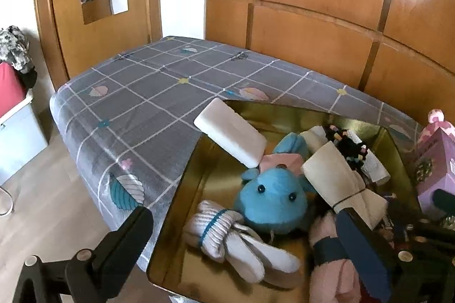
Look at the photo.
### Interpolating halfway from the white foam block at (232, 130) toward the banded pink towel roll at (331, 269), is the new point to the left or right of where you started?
right

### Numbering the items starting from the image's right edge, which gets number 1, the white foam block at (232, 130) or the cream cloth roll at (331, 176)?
the cream cloth roll

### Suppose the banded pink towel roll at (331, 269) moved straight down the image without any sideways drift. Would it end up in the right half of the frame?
yes

